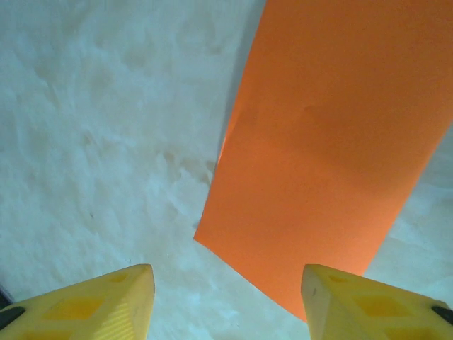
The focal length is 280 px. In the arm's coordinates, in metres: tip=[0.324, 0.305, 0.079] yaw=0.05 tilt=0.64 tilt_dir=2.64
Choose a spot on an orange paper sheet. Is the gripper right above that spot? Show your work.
Orange paper sheet: pixel (343, 109)
Spot straight below the gripper: (295, 223)
Error right in the picture: about 0.022 m
Error up in the picture: about 0.059 m
Picture right, in the arm's axes = (cos(yaw), sin(yaw)) = (cos(0.05), sin(0.05)) = (0.999, 0.050)
Picture up, in the arm's axes = (-sin(yaw), cos(yaw)) = (-0.050, 0.999)
Move = error right * picture right + error up * picture up = 0.022 * (0.999, 0.050) + 0.059 * (-0.050, 0.999) = (0.019, 0.060) m
Goal = tip + move = (0.324, 0.305) + (0.019, 0.060) = (0.343, 0.365) m
Distance to move = sqrt(0.019^2 + 0.060^2) = 0.063 m
Lined up (within 0.02 m)? 0.063 >= 0.02, so no
